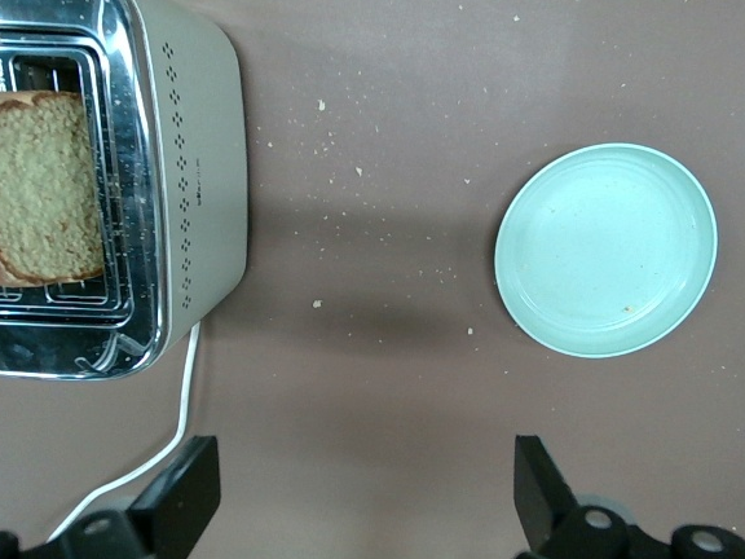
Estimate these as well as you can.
If the toaster were pushed a little toward the right edge of the frame, would it get farther from the centre?
no
If the gripper moved sideways into the toaster, which side of the gripper, right or left, would trail behind the contact, as the camera sees it?
right
